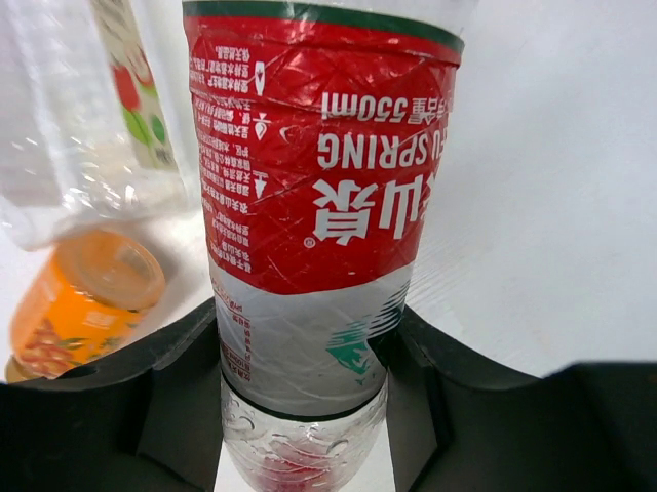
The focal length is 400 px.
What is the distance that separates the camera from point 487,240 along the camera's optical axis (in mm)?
265

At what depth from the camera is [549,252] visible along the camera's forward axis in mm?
264

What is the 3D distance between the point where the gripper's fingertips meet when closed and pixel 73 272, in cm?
14.1

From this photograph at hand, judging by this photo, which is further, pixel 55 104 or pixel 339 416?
pixel 55 104

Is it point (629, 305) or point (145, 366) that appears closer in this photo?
point (145, 366)

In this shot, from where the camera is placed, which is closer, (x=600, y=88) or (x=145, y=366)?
(x=145, y=366)

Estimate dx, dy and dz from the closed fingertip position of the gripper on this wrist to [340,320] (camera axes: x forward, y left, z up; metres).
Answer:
(-0.063, -0.009, 0.002)

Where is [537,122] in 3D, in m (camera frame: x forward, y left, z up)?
(0.253, -0.136, 0.083)

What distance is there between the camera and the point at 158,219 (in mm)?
272

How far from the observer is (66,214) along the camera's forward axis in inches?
8.12

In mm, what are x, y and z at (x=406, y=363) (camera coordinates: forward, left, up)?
(80, -16, -22)

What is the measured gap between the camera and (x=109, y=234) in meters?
0.24

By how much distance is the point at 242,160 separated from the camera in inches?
2.81

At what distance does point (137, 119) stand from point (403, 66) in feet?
0.64

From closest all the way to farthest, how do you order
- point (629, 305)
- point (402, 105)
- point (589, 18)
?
point (402, 105) → point (589, 18) → point (629, 305)

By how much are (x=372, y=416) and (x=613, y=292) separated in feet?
0.90

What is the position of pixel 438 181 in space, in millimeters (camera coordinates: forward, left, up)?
(261, -74, 46)

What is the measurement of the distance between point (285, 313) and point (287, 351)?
10 millimetres

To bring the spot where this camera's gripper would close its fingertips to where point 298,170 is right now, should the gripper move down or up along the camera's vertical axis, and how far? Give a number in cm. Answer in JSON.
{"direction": "up", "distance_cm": 3.1}

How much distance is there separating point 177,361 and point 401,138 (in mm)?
62

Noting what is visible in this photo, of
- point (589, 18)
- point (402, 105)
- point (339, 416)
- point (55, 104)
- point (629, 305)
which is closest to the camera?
point (402, 105)

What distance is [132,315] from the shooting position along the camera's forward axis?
0.22 meters

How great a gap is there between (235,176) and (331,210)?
0.02 metres

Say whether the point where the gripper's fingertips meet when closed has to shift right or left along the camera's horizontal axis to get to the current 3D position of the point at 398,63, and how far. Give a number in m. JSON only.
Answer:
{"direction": "right", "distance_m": 0.018}

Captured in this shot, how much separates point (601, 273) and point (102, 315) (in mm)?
308

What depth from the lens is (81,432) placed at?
42 mm

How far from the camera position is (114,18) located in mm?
220
